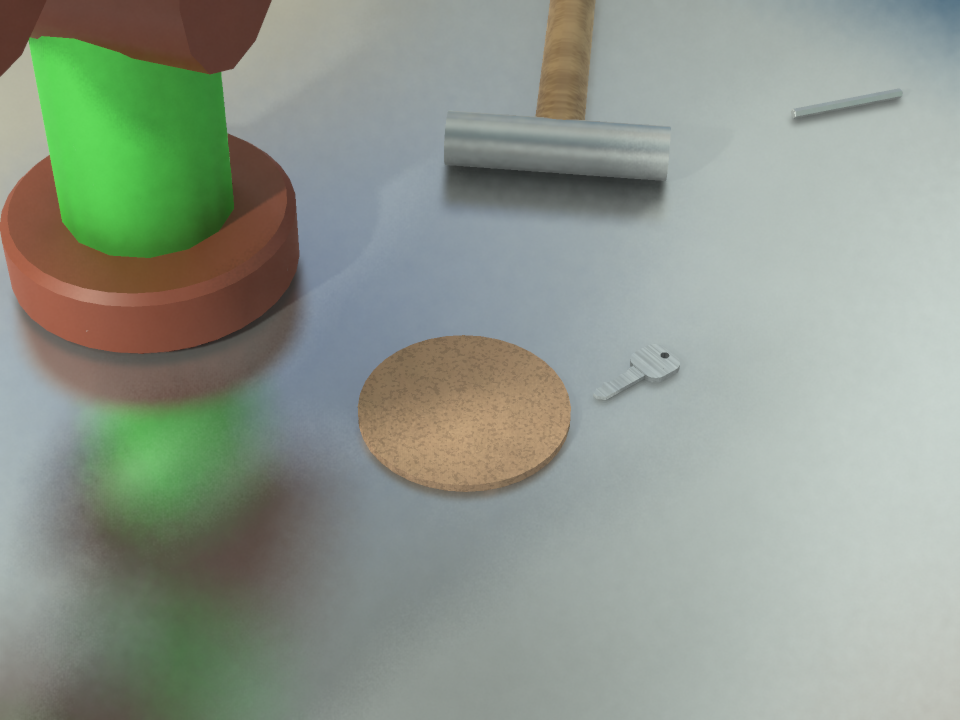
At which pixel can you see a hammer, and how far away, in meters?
(560,118), 0.851 meters

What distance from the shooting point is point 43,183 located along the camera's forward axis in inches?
31.09

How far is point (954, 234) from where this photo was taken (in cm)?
83.1

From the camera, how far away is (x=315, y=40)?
3.100 feet

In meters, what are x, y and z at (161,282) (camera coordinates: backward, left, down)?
(-0.740, 0.137, -0.033)

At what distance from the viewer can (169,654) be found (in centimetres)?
64.0

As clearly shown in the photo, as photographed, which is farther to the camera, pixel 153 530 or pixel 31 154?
pixel 31 154

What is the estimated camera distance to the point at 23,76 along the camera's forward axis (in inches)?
35.99

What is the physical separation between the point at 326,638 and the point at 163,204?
208mm

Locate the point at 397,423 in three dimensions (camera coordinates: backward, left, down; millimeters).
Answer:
(-724, 35, 27)

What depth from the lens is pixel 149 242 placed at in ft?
2.450

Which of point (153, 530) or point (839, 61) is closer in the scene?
point (153, 530)

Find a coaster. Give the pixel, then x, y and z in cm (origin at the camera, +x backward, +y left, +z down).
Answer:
[464,413], at (-72.9, 0.7, 2.3)

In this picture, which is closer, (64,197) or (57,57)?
(57,57)

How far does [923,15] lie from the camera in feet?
3.201

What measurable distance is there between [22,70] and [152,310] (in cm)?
24.7

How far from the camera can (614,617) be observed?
0.656 meters

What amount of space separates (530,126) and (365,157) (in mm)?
86

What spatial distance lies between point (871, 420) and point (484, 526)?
0.177 m
